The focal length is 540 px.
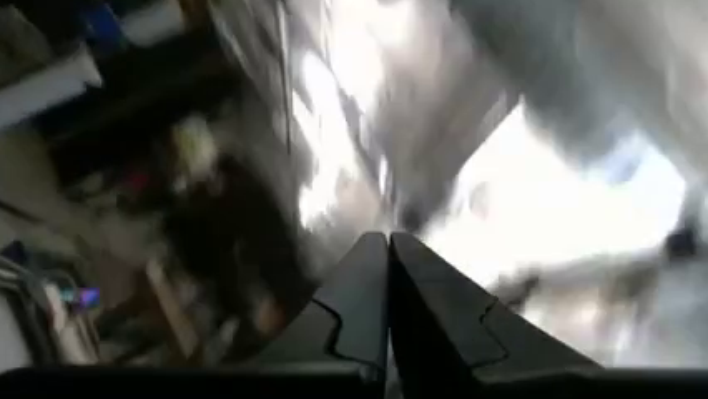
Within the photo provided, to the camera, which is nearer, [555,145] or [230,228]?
[555,145]

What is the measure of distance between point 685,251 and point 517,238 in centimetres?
105.4

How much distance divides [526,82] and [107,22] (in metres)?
3.05

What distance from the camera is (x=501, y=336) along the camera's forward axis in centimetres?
6.6

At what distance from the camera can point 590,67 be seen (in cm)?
233.7

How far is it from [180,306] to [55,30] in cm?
295.6

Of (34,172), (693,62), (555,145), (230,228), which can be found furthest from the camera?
(230,228)

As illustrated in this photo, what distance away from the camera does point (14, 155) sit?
3555 mm

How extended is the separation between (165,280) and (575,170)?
1.93 meters

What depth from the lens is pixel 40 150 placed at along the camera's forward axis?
13.623 feet

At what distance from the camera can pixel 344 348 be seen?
63 millimetres

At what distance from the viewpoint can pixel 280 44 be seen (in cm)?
430.4

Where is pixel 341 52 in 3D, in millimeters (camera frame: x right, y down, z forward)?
(-93, -1078, 3892)

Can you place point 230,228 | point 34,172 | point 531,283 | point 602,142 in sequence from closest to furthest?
point 602,142 < point 531,283 < point 34,172 < point 230,228

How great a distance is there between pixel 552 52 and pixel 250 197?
2902 mm

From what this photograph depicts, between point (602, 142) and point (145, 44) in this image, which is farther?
point (145, 44)

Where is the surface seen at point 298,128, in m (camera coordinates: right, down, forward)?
(-0.480, -0.608, 4.595)

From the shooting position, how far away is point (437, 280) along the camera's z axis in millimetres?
84

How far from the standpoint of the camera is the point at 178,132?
14.279ft

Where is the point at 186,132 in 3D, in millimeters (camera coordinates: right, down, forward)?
(-1373, -554, 4368)

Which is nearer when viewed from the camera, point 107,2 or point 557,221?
point 557,221

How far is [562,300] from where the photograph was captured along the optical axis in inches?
115.58

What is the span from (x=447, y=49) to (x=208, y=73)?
6.839ft
